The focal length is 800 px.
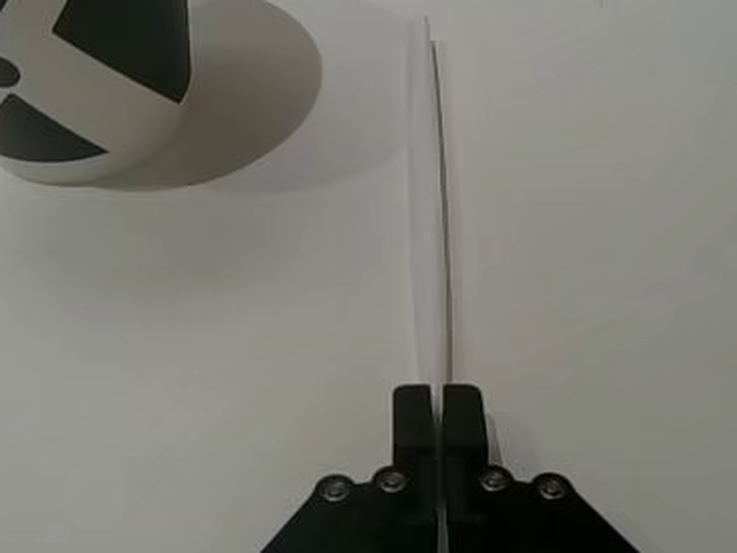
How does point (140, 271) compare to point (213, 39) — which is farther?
point (213, 39)

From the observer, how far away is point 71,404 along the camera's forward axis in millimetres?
184

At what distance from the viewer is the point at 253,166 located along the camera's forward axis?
0.23m

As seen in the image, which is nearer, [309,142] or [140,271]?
[140,271]

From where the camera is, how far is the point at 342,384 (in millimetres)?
187

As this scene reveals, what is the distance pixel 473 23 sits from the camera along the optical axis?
0.877 feet

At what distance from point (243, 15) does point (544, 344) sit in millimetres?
155

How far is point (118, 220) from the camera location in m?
0.21

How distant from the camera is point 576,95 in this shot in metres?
0.25

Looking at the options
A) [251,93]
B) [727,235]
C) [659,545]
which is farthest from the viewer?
[251,93]

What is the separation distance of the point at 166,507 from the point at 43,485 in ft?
0.09

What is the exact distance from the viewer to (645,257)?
0.21 m

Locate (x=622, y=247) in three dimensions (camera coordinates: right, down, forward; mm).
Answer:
(68, -8, 211)

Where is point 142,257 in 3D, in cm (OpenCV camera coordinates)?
(-5.9, -0.5, 20.8)

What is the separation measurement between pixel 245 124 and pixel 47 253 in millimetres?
68

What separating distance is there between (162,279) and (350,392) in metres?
0.06

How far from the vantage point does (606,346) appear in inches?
7.63
